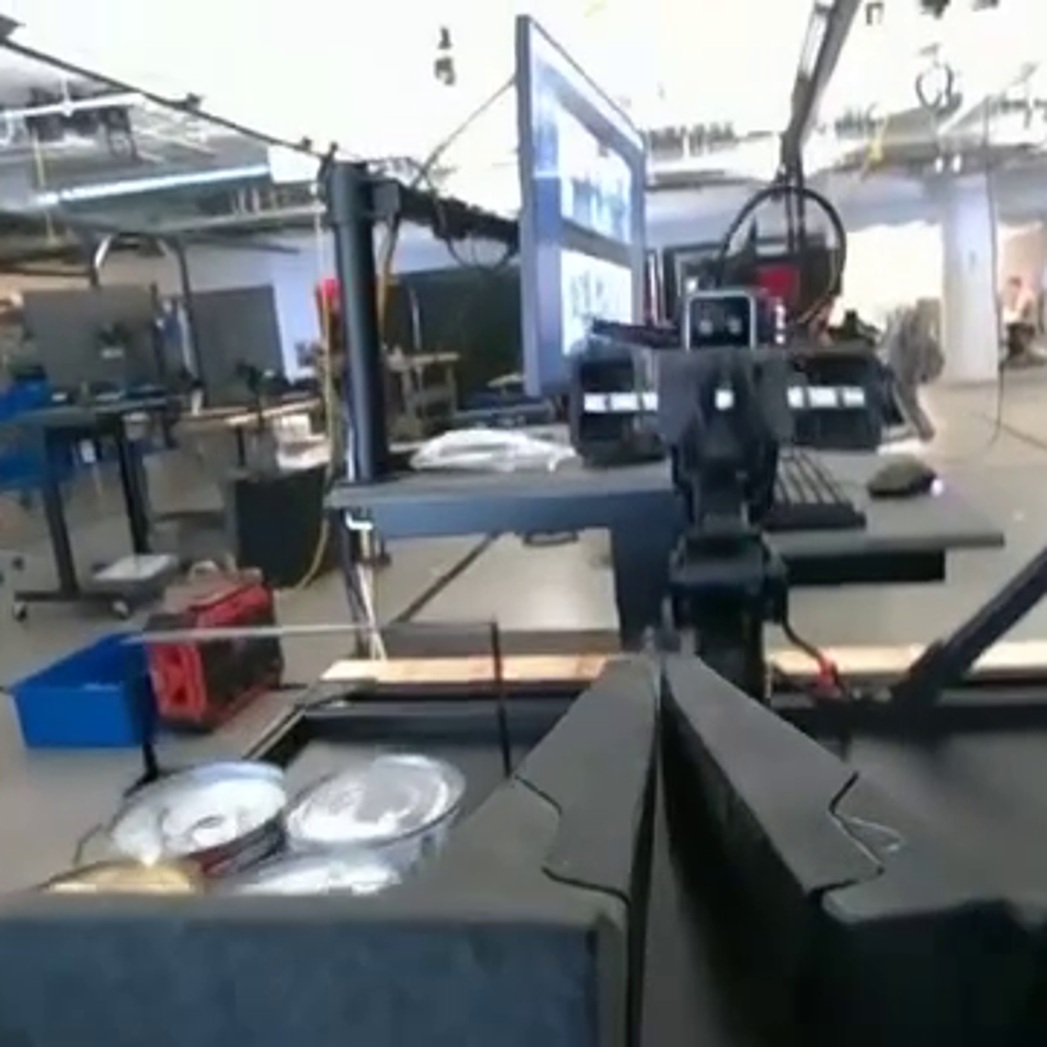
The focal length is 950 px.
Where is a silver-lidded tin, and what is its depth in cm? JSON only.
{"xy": [333, 871], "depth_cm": 39.4}
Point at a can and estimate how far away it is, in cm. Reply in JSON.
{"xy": [202, 818], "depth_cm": 45.5}
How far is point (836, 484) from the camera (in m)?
1.37
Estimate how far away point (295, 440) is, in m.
4.67
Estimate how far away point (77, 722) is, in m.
3.07
